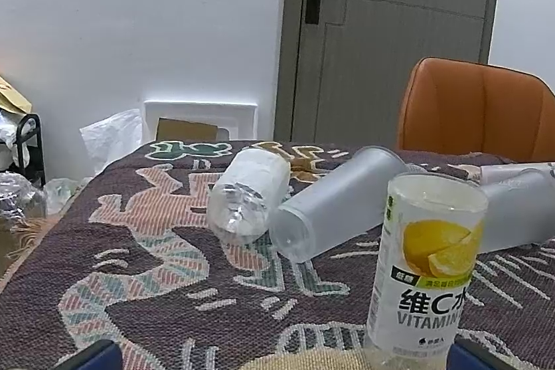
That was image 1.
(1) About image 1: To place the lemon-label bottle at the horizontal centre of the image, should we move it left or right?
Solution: left
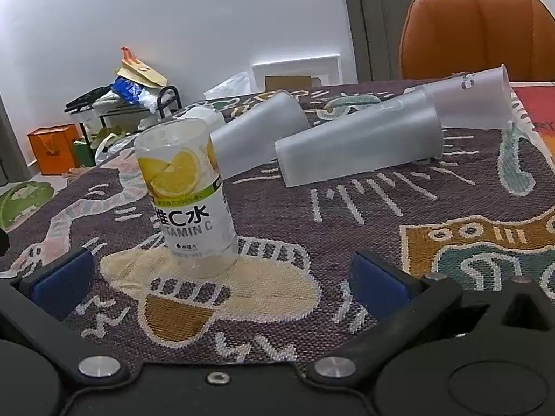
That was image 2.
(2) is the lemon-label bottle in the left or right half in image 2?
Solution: left
